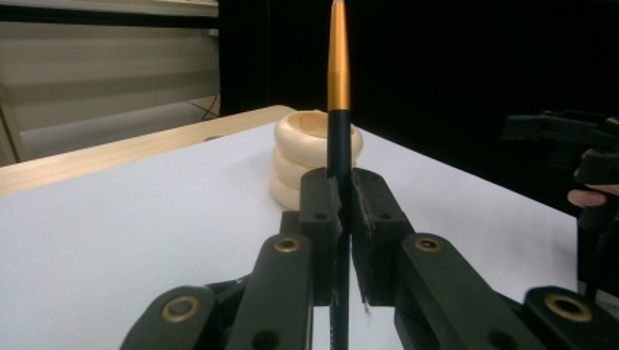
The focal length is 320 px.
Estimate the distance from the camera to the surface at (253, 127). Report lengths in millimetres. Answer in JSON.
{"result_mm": 609}
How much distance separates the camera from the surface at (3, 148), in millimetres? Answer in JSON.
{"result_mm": 1200}
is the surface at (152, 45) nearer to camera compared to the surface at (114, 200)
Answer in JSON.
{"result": false}
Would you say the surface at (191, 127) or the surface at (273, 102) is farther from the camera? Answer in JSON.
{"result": "surface at (273, 102)"}
